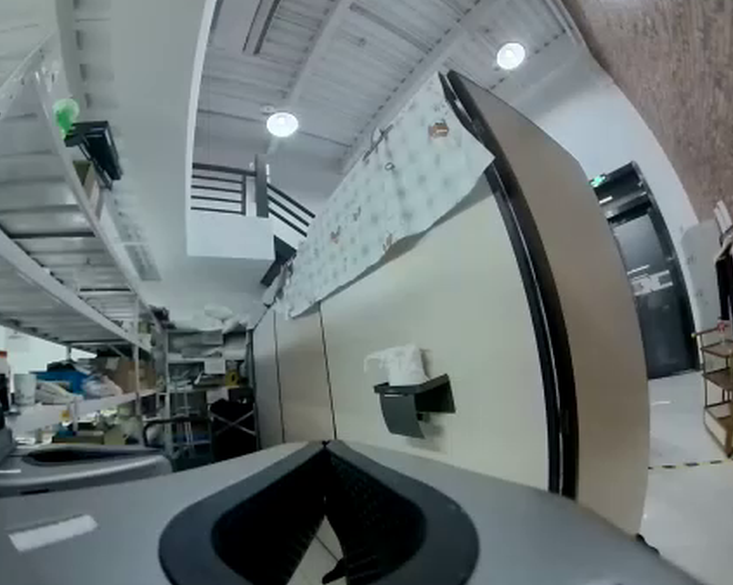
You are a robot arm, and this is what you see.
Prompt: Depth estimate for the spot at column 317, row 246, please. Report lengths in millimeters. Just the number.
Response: 1222

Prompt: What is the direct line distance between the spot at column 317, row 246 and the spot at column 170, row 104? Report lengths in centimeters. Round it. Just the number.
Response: 123

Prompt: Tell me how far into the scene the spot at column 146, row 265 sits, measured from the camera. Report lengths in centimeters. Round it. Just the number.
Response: 294

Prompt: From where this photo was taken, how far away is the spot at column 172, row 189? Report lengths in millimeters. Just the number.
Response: 1688

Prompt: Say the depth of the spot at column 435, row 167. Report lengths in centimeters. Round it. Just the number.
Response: 64

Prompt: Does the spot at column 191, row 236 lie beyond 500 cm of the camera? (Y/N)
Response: N

